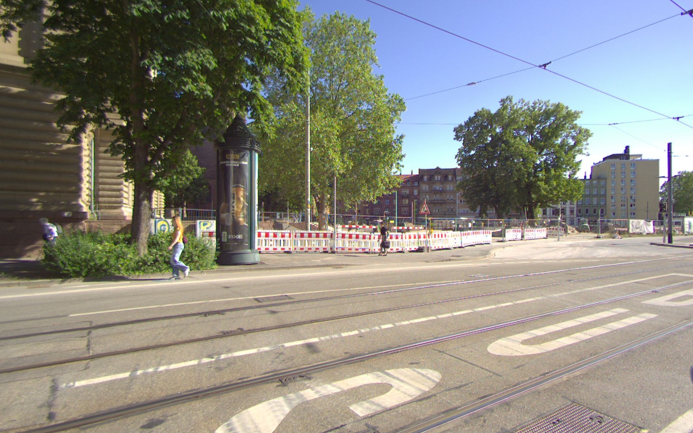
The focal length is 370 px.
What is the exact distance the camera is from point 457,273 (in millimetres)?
10498

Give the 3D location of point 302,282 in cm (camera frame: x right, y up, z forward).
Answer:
(-106, -154, 906)

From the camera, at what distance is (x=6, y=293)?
7.75m

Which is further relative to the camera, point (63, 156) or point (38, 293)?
point (63, 156)

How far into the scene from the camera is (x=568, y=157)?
59599mm

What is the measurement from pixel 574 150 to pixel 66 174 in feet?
232

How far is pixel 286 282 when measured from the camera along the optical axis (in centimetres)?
923

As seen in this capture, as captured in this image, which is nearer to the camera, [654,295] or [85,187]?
[654,295]

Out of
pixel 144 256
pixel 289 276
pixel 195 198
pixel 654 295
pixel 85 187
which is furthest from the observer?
pixel 195 198

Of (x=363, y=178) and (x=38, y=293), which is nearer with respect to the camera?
(x=38, y=293)

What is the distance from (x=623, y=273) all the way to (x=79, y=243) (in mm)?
15339

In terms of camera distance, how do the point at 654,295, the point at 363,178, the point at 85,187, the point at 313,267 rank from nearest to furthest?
the point at 654,295 → the point at 313,267 → the point at 85,187 → the point at 363,178

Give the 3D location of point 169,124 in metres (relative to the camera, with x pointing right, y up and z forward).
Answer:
(-6.24, 3.10, 13.19)

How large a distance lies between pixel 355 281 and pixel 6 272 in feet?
31.3

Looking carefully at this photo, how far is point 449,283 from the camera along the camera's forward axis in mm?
9022

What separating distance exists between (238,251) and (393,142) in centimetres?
2232

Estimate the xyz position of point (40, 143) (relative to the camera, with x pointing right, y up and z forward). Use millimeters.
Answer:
(-11862, 2727, 14509)

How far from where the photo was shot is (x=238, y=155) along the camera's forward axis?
1326cm

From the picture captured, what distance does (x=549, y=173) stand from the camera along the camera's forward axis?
56.6 meters

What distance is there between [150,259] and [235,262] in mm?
2636

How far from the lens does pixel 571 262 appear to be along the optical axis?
13408 millimetres

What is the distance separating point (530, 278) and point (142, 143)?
39.1ft

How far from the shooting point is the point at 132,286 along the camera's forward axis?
28.3 ft
